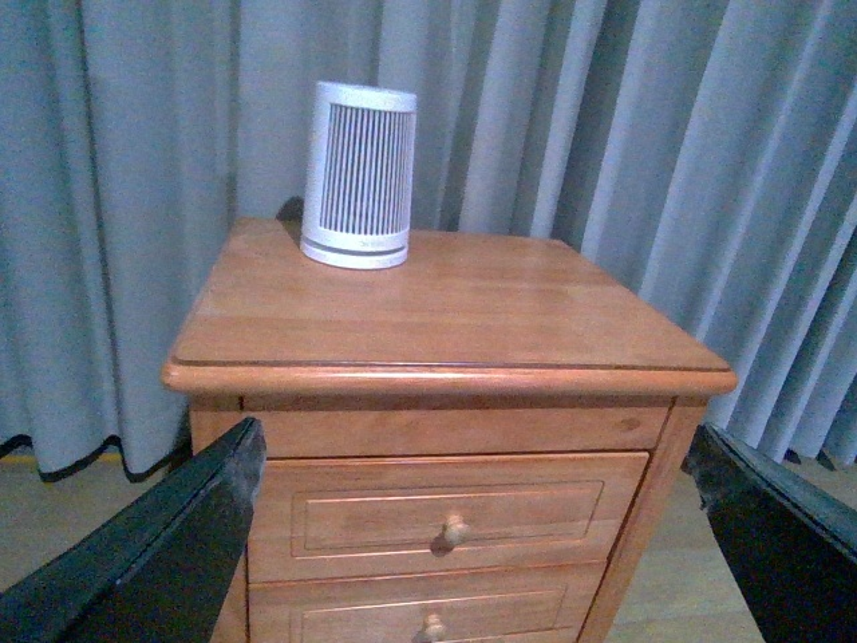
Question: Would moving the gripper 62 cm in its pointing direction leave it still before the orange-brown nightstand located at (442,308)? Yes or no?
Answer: no

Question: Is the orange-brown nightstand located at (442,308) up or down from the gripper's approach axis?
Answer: down

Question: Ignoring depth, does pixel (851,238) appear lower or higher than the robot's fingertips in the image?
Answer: higher

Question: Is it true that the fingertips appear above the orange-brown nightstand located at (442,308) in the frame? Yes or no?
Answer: no

